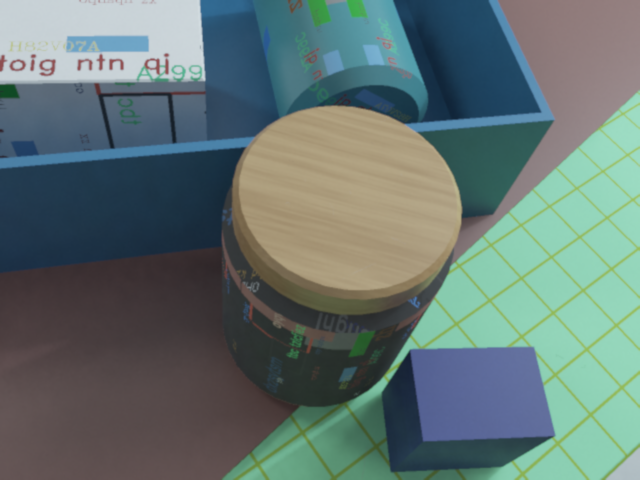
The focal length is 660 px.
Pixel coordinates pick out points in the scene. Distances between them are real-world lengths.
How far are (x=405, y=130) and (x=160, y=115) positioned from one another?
11.0 centimetres

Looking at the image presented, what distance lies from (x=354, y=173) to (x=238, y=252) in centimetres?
4.5

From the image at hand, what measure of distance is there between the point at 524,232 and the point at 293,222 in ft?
0.602

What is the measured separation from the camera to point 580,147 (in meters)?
0.381

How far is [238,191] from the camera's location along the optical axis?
0.674 feet

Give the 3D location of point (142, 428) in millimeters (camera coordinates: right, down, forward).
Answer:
(-72, 76, 269)

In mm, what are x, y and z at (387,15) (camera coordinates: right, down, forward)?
(32, -105, 311)

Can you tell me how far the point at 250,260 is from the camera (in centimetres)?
20.5

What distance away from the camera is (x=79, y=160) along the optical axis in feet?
0.791

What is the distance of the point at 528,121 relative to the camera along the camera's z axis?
0.279 metres

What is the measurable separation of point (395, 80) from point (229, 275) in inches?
4.87

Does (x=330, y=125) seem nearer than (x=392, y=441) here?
Yes

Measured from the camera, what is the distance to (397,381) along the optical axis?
26.5cm

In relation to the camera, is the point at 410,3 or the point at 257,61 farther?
the point at 410,3

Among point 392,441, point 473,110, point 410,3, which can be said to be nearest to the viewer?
point 392,441

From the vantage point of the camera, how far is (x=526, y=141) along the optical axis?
29.1 centimetres

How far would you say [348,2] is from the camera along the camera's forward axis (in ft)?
0.999
